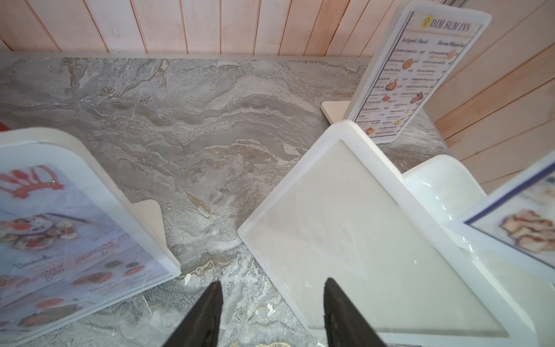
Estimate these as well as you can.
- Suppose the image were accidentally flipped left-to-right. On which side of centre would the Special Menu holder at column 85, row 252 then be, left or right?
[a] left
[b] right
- b
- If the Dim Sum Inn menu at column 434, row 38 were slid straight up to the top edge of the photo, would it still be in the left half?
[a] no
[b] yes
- a
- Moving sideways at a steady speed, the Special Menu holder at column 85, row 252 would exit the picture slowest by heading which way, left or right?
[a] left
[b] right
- b
